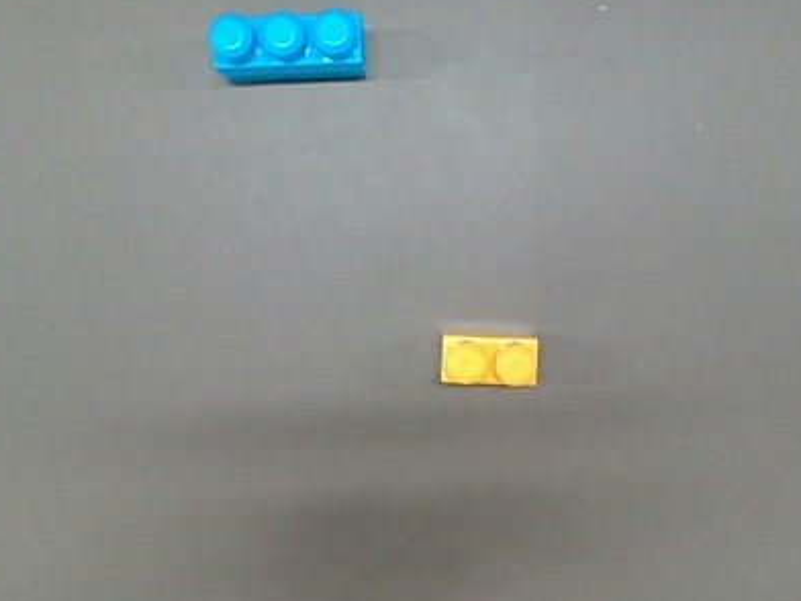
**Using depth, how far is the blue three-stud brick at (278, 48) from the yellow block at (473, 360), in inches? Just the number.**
9

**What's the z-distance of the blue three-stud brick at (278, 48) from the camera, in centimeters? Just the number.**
48

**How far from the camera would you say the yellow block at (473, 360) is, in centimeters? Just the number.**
51

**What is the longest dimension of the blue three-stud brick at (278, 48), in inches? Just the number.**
4

